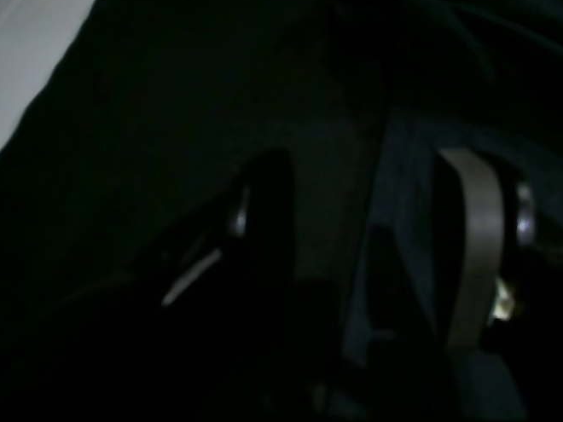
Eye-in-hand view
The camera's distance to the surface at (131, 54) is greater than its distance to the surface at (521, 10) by 2.7 inches.
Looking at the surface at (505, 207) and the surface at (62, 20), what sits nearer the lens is the surface at (505, 207).
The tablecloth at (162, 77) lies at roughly 9.8 inches from the camera.
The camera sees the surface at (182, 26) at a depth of 10.5 inches.
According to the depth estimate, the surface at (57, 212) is 8.6 inches from the camera.
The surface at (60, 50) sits 11.2 inches from the camera.
